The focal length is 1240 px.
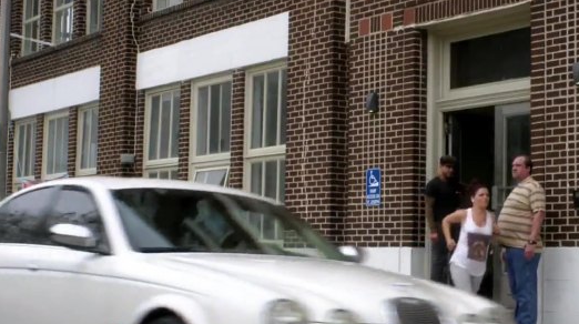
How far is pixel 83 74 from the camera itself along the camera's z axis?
2222 cm

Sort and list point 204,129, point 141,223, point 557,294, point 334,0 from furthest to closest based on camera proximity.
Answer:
point 204,129 > point 334,0 > point 557,294 > point 141,223

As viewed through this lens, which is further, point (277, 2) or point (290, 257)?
point (277, 2)

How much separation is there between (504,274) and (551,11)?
9.95 ft

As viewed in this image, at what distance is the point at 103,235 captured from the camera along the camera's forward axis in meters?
7.27

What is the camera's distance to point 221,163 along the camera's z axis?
18.1 metres

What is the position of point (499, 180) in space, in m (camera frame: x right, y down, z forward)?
(2.31, 0.20, 13.50)

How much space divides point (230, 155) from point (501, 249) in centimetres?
579

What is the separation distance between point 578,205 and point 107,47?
446 inches

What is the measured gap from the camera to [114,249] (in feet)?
23.2

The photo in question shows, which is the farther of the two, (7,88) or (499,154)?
(7,88)

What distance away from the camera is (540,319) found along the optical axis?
12346 mm

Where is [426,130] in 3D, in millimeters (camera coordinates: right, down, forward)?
(1590, -367, 14288)

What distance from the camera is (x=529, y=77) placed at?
510 inches

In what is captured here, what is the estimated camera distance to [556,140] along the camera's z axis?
480 inches

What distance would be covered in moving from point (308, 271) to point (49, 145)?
703 inches

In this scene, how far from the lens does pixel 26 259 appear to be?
7.87 m

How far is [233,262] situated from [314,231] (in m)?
1.47

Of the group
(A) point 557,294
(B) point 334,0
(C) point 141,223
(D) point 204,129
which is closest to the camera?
(C) point 141,223

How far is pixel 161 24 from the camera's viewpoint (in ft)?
65.0

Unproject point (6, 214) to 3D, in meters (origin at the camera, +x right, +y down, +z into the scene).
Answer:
(-1.94, 0.36, 8.56)

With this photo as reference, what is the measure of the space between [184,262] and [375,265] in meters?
8.08

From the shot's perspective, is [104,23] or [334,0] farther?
[104,23]
